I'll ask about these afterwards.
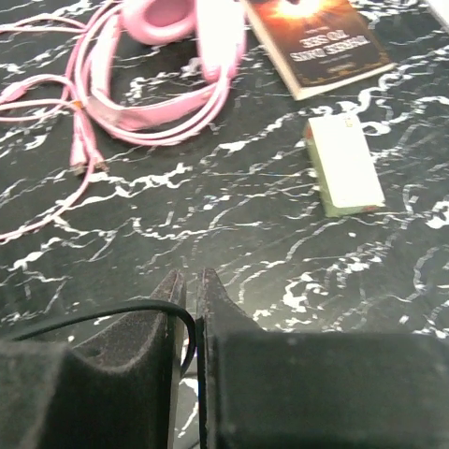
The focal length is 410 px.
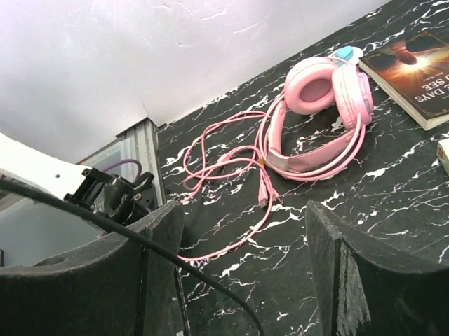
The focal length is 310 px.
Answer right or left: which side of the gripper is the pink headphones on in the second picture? right
